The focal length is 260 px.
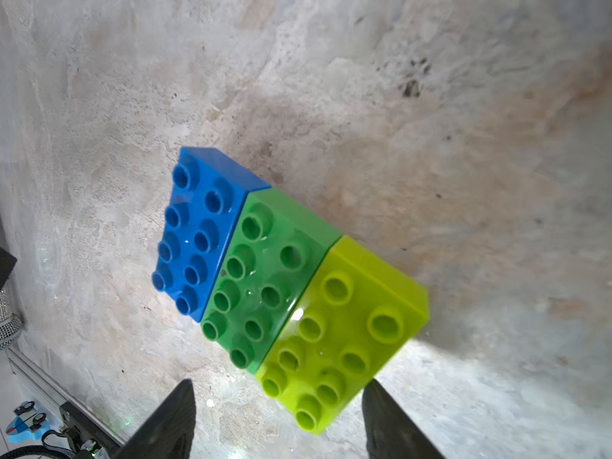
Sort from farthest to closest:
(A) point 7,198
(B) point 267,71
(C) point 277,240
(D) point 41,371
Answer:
1. (D) point 41,371
2. (A) point 7,198
3. (B) point 267,71
4. (C) point 277,240

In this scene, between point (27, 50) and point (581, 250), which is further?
point (27, 50)

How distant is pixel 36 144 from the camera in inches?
8.60

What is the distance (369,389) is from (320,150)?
8.8 centimetres

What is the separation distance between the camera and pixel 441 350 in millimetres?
112

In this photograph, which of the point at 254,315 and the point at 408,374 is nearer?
the point at 254,315

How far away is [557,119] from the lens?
3.42 inches

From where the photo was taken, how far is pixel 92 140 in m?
0.182

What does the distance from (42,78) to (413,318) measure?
304mm

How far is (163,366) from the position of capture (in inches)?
8.10

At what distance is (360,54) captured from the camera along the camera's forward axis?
0.102 meters

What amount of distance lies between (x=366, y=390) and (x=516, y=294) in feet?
0.201

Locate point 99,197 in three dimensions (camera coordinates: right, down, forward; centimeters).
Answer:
(-16.9, -2.4, 19.4)

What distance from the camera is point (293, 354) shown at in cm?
9.4

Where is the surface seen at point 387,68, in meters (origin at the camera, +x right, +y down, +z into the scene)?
(0.029, -0.054, 0.100)

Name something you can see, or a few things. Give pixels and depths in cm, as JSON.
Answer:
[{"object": "lime brick", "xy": [340, 338], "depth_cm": 8.4}]

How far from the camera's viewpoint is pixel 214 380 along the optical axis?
179 mm
